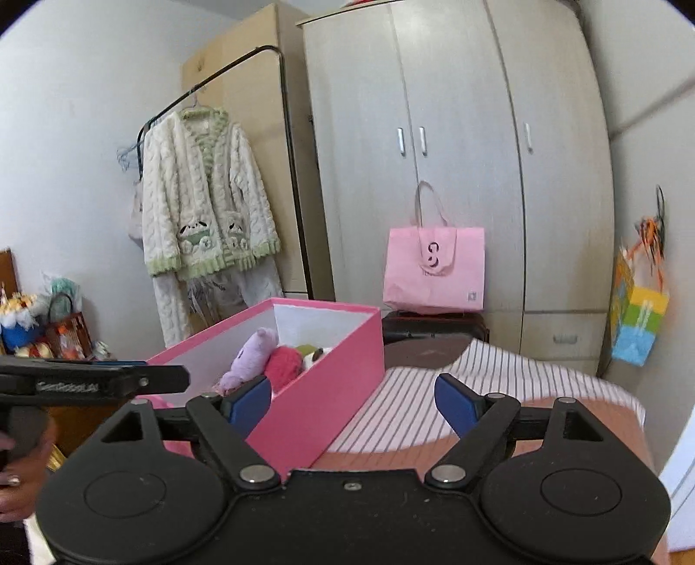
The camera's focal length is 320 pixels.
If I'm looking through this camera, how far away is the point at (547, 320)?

The camera is 100.1 cm from the point at (547, 320).

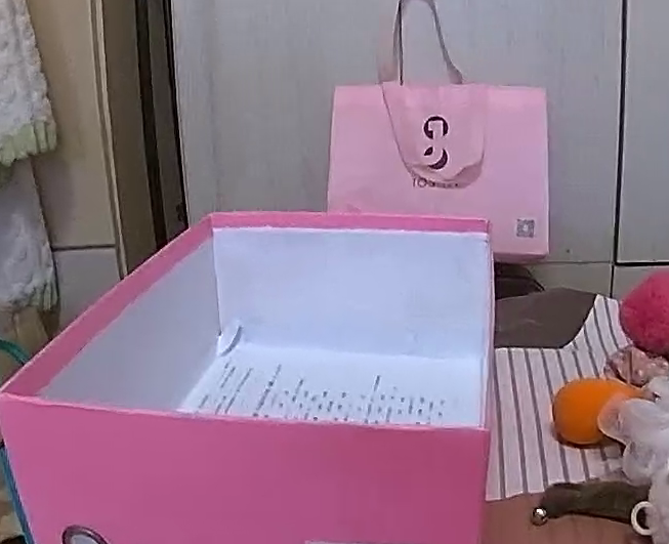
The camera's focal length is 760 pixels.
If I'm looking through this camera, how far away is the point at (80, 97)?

The camera is 130.2 cm from the point at (80, 97).

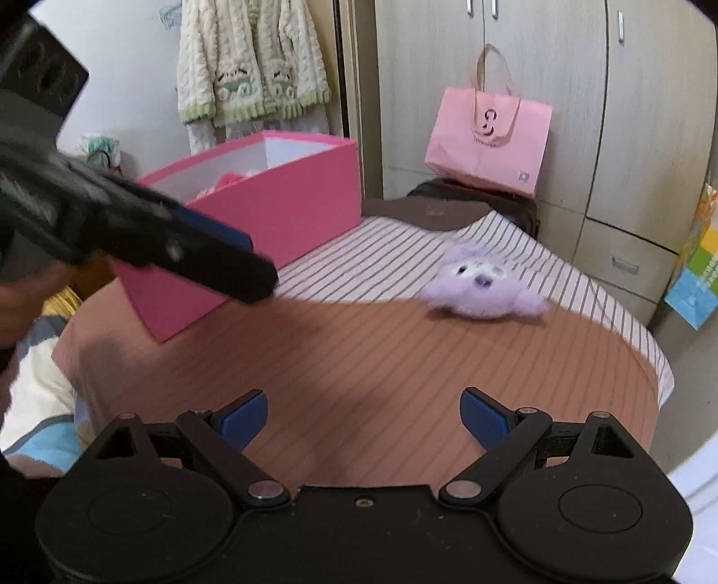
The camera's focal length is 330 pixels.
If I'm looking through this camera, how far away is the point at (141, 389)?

The camera is 23.4 cm from the point at (141, 389).

